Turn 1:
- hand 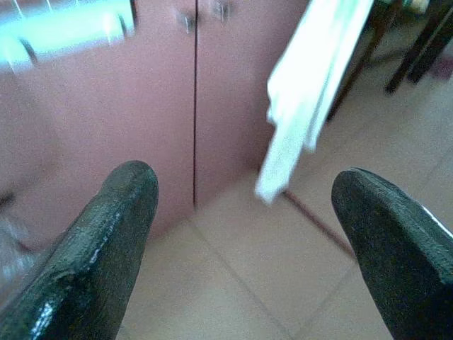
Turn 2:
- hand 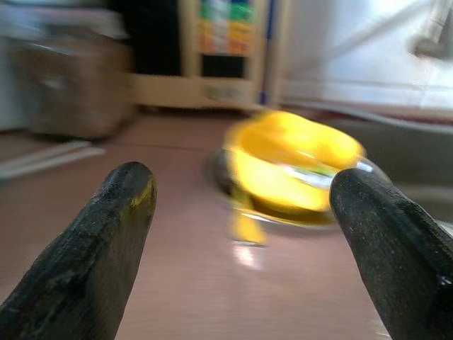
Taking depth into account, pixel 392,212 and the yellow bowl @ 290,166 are 136 mm apart.
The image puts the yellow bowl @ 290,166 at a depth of 206 mm.
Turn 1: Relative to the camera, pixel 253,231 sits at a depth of 852 mm.
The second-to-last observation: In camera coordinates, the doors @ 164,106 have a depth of 458 mm.
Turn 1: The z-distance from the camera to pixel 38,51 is 277 mm.
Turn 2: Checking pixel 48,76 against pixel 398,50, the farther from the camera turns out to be pixel 398,50.
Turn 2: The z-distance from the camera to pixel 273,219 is 208 mm.
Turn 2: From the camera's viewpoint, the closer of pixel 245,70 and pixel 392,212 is pixel 392,212.
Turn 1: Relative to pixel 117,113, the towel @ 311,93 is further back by 139 mm.
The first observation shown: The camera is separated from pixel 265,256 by 820 mm.
